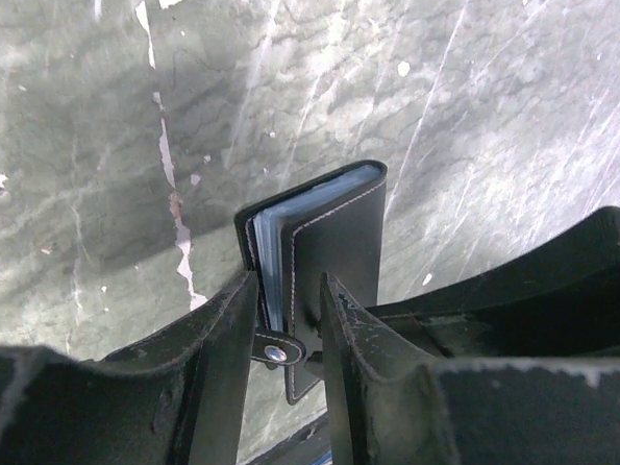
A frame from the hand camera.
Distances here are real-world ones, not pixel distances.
> Let me check the distance from the point at (x=494, y=236) to the point at (x=35, y=382). No need to be exact.
35 centimeters
> Let me check the distance from the point at (x=469, y=145) to the point at (x=370, y=197). No need to be exact.
11 centimeters
> Let me check the distance from the point at (x=252, y=308) to the point at (x=60, y=166). No need to be exact.
7 centimeters
> Who is nearer to the camera, the point at (x=494, y=236) or the point at (x=35, y=382)?
The point at (x=35, y=382)
